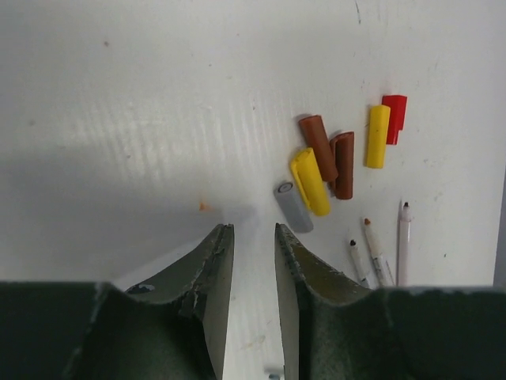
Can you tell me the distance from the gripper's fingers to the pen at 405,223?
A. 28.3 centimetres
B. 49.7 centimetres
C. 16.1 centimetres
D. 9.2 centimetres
C.
